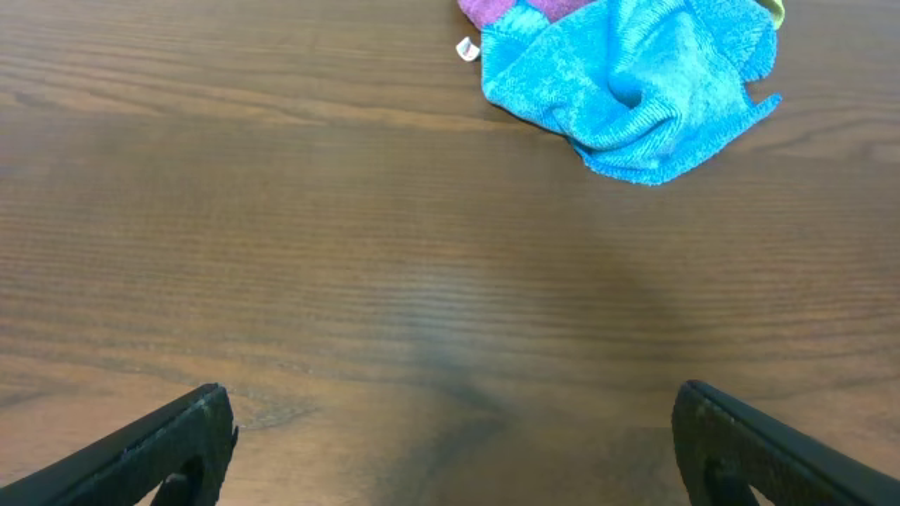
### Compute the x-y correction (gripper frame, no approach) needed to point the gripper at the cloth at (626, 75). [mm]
107mm right, 54mm up.

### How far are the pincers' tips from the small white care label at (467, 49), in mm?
317mm.

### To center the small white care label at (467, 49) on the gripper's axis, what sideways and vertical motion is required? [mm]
14mm right, 67mm up.

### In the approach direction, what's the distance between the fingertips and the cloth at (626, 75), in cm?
22.1cm.

